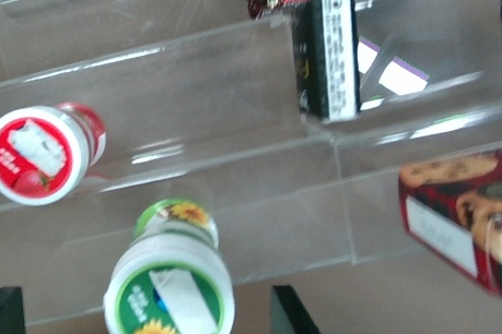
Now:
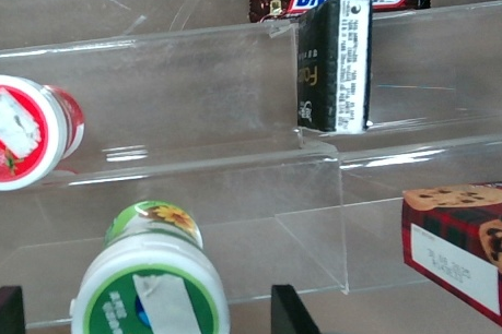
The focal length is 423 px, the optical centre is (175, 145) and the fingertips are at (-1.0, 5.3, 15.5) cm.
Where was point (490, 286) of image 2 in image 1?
[468, 253]
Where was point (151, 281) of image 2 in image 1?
[164, 275]
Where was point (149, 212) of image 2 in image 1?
[166, 211]
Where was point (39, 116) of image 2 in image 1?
[62, 139]
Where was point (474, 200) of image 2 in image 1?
[458, 174]
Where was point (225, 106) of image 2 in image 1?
[231, 101]
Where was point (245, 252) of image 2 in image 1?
[257, 236]
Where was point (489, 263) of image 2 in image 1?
[465, 233]
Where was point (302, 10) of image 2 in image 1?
out of view
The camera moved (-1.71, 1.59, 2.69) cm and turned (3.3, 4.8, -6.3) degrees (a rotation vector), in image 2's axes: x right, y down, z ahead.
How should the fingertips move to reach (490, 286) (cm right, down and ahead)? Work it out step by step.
In image 1: (468, 253)
Lens distortion: small
With the camera's turn undone = (468, 253) rotated by (-3.3, -4.8, 6.3) degrees = (409, 302)
Parallax in x = 409 - 490 = -81 px
Pixels from centre = 409 - 175 = 234 px
Depth = (focal length · move right - pixels from centre · move ahead) / parallax = (423 · (-1.71) - 234 · 2.69) / (-81) = (-723.33 - 629.46) / (-81) = -1352.79 / (-81) = 16.7 cm
Right of the camera ≈ 12.6 cm
Down from the camera ≈ 5.7 cm
From the fingertips = (right, down, depth) - fingertips = (12.6, 5.7, 16.7) - (-1.0, 5.3, 15.5) = (13.6, 0.4, 1.2) cm
Would closing now pinch that exact spot? no
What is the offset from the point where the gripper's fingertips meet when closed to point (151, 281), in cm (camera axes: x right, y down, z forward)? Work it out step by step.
In image 1: (164, 275)
Lens distortion: small
With the camera's turn undone = (164, 275) rotated by (-3.3, -4.8, 6.3) degrees = (112, 299)
Parallax in x = 112 - 151 = -39 px
Pixels from centre = 112 - 175 = -63 px
Depth = (focal length · move right - pixels from centre · move ahead) / parallax = (423 · (-1.71) - (-63) · 2.69) / (-39) = (-723.33 - (-169.47)) / (-39) = -553.86 / (-39) = 14.2 cm
Right of the camera = (x - centre x) · depth / focal length = (151 - 175) · 14.2 / 423 = -0.8 cm
Down from the camera = (y - centre y) · depth / focal length = (281 - 145) · 14.2 / 423 = 4.6 cm
From the fingertips = (right, down, depth) - fingertips = (-0.8, 4.6, 14.2) - (-1.0, 5.3, 15.5) = (0.2, -0.7, -1.3) cm
Would closing now pinch that exact spot? yes
